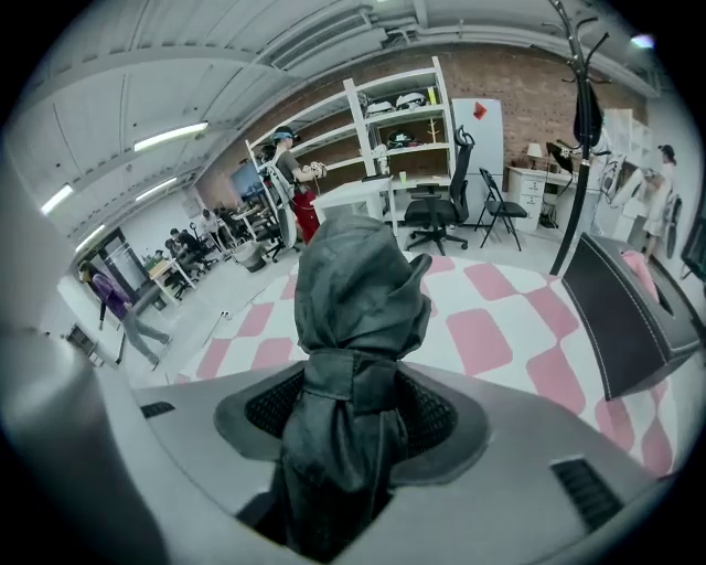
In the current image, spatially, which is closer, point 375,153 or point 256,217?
point 375,153

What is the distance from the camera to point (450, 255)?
1597 mm

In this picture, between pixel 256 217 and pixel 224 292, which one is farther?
pixel 256 217

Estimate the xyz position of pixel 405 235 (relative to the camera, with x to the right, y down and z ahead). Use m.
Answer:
(0.697, -0.607, 2.129)

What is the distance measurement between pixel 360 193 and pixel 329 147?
2024 mm

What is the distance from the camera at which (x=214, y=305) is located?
6.908ft

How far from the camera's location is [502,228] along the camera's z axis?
1.695m

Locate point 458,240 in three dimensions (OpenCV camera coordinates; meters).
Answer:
(1.129, -0.441, 1.592)

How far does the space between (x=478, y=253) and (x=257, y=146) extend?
3814mm

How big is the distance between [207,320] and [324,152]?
3237 mm

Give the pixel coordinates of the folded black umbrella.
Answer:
[359, 321]

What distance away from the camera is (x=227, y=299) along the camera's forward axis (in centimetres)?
210.5

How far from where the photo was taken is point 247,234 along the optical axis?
397.9 centimetres

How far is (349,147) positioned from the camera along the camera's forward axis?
7.537ft

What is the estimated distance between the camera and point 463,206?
4.167 feet

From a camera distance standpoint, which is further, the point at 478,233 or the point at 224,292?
the point at 224,292

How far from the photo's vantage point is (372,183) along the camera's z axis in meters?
1.484

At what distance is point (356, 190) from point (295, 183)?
0.598 m
